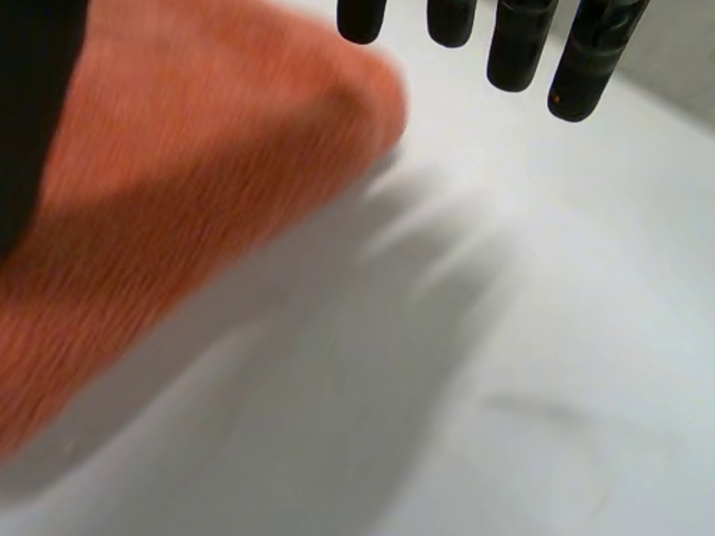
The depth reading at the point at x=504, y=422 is 6.7 inches.
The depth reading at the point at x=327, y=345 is 6.6 inches.
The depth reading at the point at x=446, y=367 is 7.0 inches.
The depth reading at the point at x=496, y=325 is 7.8 inches.
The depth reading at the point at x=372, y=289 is 7.4 inches.
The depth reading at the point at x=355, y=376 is 6.5 inches.
